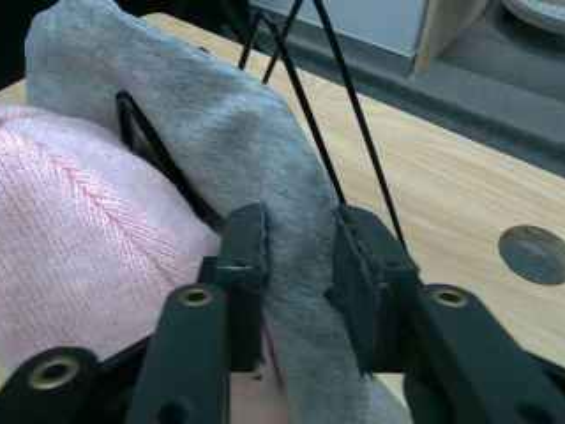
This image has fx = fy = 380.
<question>Could you estimate how far the point at (x=202, y=46) is from the camera? Use mm.</question>
<answer>470 mm</answer>
<question>How much distance separates the camera from the pink hat seen at (x=52, y=219)? Use mm.</question>
<answer>86 mm</answer>
<question>What depth would a depth sensor at the camera report for the point at (x=271, y=50)? Use mm.</question>
<answer>1583 mm</answer>
<question>Looking at this photo, is the point at (x=428, y=22) farther from the camera than the grey hat seen at (x=228, y=133)? (yes/no)</question>
<answer>yes</answer>
<question>Depth ordering question: the point at (x=50, y=265) in front of the point at (x=380, y=36) relative to the camera? (yes/no)</question>
<answer>yes</answer>
<question>What is the direct line distance between the grey hat seen at (x=228, y=133) and the pink hat seen at (x=52, y=219)? Use mm.</question>
<answer>53 mm</answer>
<question>Which one is more in the foreground, the point at (x=22, y=239) or the point at (x=553, y=271)?</question>
<answer>the point at (x=22, y=239)</answer>
<question>Using depth, how far is the point at (x=202, y=46) from the point at (x=553, y=271)? Use mm.</question>
<answer>427 mm</answer>
